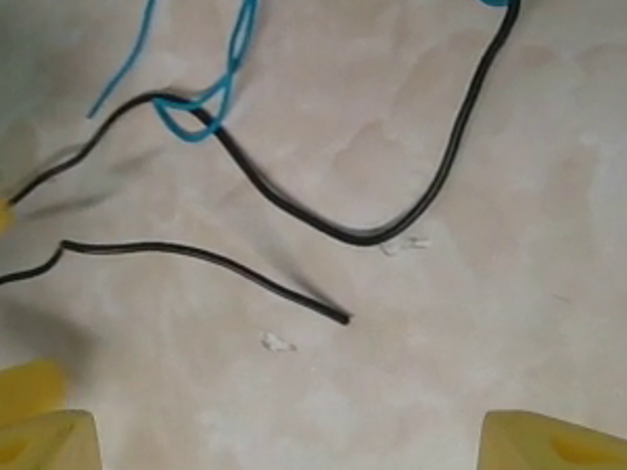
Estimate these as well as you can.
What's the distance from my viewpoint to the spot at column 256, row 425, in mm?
The depth is 253 mm.
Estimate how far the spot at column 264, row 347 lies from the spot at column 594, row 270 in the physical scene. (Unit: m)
Straight line: 0.100 m.
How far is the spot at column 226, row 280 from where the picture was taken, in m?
Somewhere near 0.249 m.
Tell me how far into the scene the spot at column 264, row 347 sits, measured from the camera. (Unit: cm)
It's roughly 24.5 cm from the lens.
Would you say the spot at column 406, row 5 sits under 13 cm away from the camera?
No
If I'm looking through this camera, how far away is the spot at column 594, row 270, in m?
The camera is 0.185 m from the spot at column 594, row 270.
